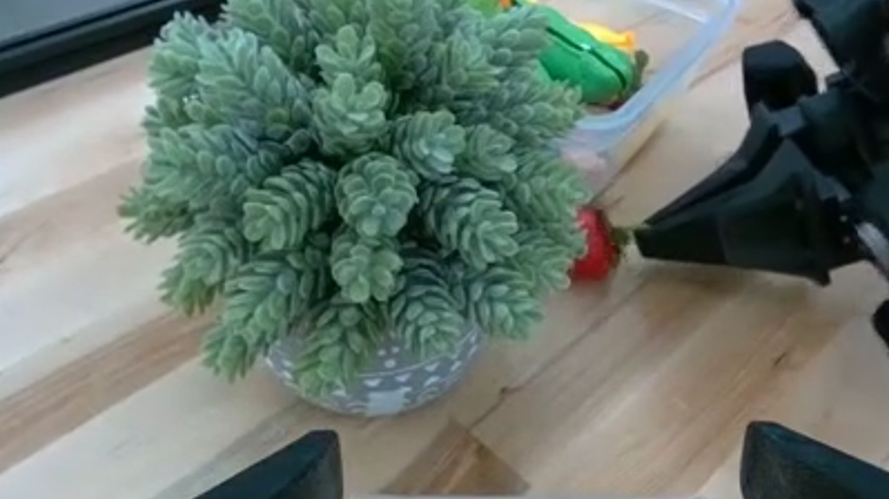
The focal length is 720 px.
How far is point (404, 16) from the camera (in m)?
0.185
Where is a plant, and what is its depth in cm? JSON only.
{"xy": [359, 188], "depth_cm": 18.0}
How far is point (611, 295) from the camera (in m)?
0.326
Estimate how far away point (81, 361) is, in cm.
28.4
